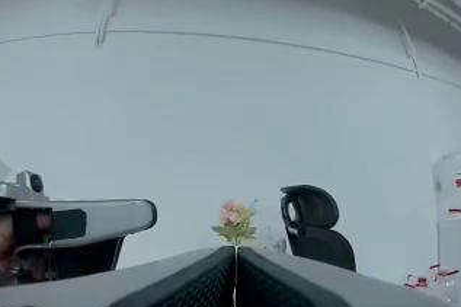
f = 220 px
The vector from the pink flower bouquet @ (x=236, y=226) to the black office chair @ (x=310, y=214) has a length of 30.8 cm.
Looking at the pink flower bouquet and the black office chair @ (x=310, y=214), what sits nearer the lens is the pink flower bouquet.
